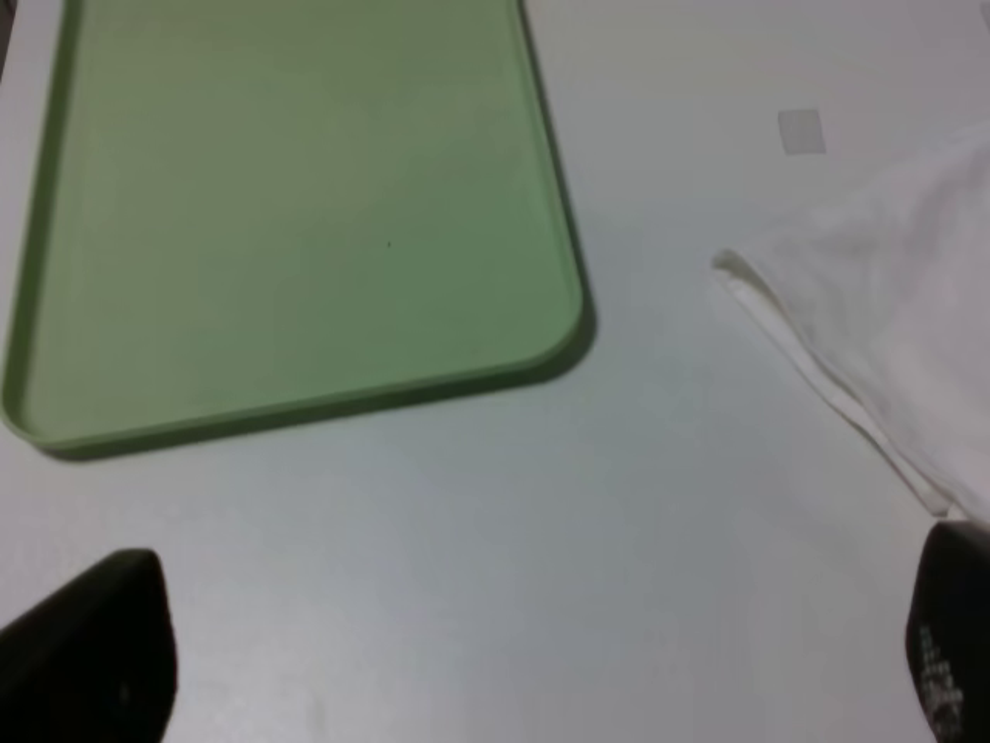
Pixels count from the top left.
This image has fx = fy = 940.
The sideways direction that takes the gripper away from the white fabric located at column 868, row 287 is left.
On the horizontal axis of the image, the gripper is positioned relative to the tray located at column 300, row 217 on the right.
